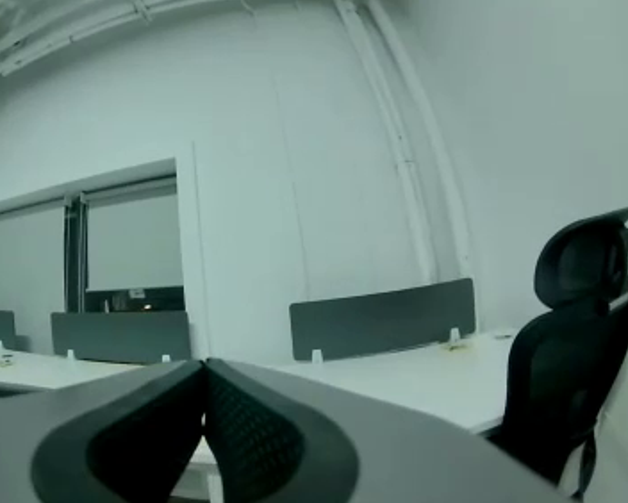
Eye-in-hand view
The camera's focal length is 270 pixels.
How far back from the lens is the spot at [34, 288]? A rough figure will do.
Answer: About 44in
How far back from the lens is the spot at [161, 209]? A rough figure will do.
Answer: About 52in
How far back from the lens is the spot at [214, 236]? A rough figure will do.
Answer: About 47in
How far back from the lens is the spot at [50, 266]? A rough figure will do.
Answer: About 45in
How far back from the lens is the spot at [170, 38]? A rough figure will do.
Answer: About 50in
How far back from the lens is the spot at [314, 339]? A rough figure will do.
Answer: About 43in
